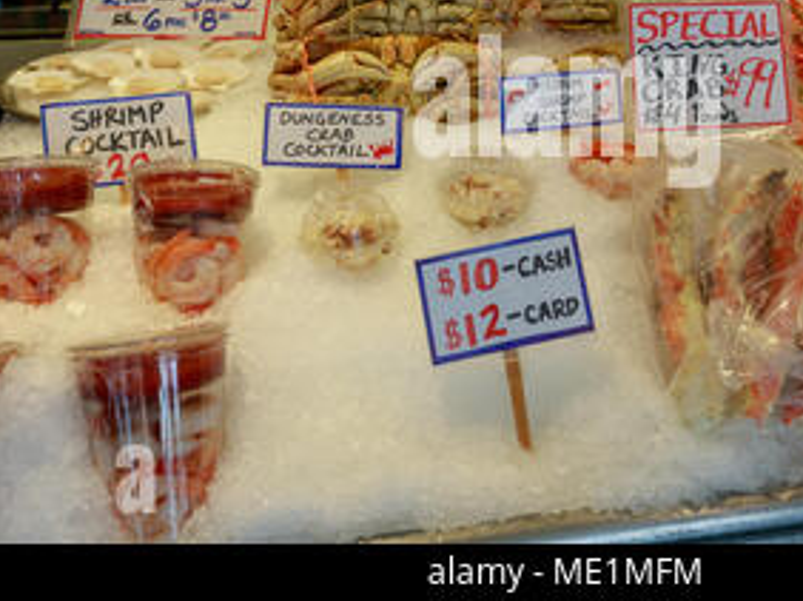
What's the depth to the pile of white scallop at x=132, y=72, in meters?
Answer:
~1.62 metres.
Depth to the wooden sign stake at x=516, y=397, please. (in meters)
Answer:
~1.13 metres.
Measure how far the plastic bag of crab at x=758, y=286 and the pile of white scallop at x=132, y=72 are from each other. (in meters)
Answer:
~0.91 metres.
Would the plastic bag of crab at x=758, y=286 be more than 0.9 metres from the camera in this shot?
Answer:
Yes.
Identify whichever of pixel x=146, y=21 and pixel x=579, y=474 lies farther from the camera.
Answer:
Pixel x=146, y=21.
